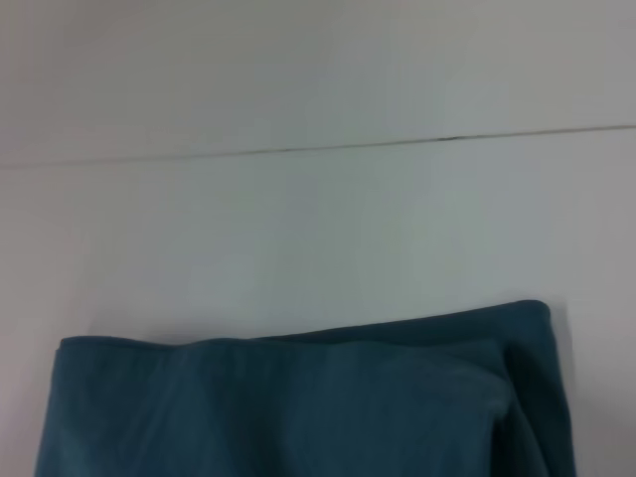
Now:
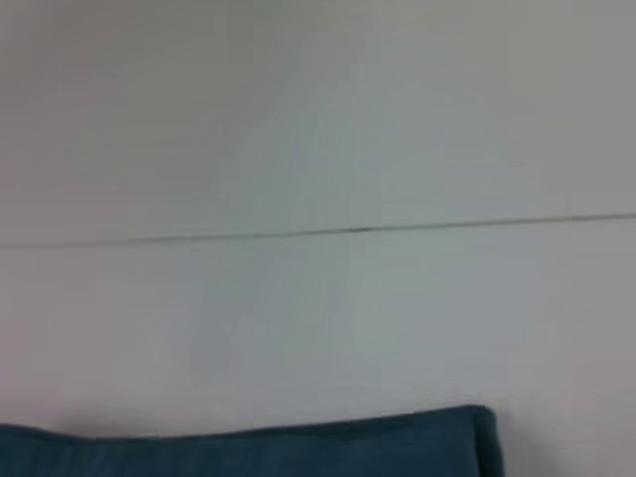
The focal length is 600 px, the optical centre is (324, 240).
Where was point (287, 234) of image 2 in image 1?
[379, 141]
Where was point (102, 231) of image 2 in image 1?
[203, 140]
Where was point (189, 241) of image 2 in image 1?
[284, 150]
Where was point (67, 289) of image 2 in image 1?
[176, 196]
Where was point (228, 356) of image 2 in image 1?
[326, 257]
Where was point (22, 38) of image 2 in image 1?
out of view
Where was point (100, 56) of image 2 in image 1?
out of view
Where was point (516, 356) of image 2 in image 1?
[609, 258]
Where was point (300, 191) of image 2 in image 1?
[391, 98]
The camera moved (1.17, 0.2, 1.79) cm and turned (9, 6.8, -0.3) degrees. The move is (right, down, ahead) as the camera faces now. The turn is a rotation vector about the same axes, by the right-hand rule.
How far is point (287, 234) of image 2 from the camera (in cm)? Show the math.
Match in image 1: (379, 141)
Lens distortion: small
With the camera's turn undone = (379, 141) rotated by (-9, -6.8, 0.3) degrees = (307, 237)
Parallax in x = 307 - 287 = 20 px
Pixels from centre = 307 - 324 = -17 px
Depth = (focal length * move right - pixels from centre * move ahead) / parallax = (600 * 1.17 - (-17) * 1.79) / 20 = (702 - (-30.43)) / 20 = 732.43 / 20 = 36.6 cm
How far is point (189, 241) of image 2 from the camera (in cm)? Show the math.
Match in image 1: (284, 150)
Lens distortion: small
With the camera's turn undone = (284, 150) rotated by (-9, -6.8, 0.3) degrees = (213, 244)
Parallax in x = 213 - 189 = 24 px
Pixels from centre = 213 - 324 = -111 px
Depth = (focal length * move right - pixels from centre * move ahead) / parallax = (600 * 1.17 - (-111) * 1.79) / 24 = (702 - (-198.69)) / 24 = 900.69 / 24 = 37.5 cm
